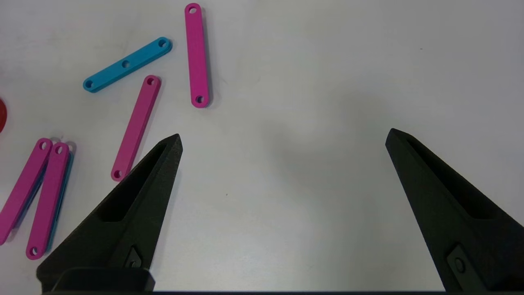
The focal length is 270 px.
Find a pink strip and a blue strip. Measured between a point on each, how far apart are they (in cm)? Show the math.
Pink strip: at (129, 144), depth ~ 30.1 cm
Blue strip: at (159, 47), depth ~ 31.5 cm
Difference across the image ~ 11.9 cm
Depth difference = 31.5 - 30.1 = 1.4 cm
Total distance = sqrt(difference across the image**2 + depth difference**2) = sqrt(11.9**2 + 1.4**2) = 12.0 cm
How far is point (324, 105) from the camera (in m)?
0.291
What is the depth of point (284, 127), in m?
0.292
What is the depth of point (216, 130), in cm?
29.9
